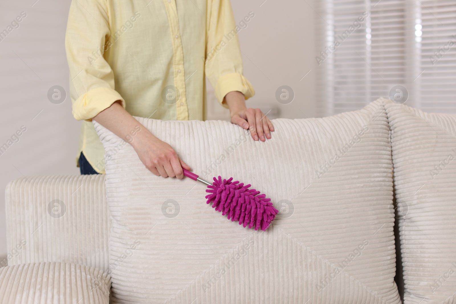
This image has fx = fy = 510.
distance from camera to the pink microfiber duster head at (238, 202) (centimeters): 136
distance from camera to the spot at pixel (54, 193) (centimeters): 162
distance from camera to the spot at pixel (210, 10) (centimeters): 181
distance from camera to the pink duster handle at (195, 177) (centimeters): 139
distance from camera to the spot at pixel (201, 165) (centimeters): 142
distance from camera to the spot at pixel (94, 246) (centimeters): 161
